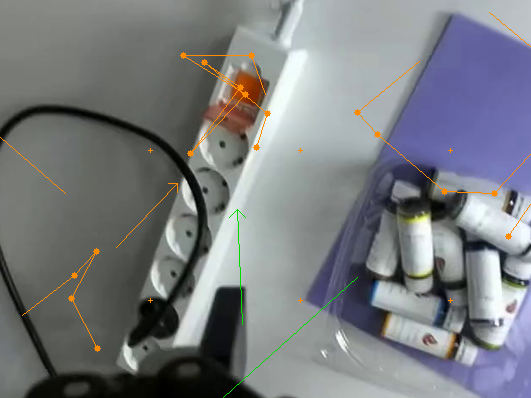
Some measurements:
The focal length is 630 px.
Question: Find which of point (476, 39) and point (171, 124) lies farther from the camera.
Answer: Given point (476, 39) and point (171, 124), the farther one from the lens is point (171, 124).

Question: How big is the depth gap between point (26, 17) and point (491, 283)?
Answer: How much farther point (26, 17) is than point (491, 283) from the camera: 13cm.

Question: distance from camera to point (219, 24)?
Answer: Measured from the camera, point (219, 24) is 52cm away.

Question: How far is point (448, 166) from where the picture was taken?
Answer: Judging by eye, point (448, 166) is 48cm from the camera.

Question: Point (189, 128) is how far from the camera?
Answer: The distance from the camera to point (189, 128) is 55cm.

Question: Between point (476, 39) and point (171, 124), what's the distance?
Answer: Measured point to point, point (476, 39) and point (171, 124) are 26cm apart.

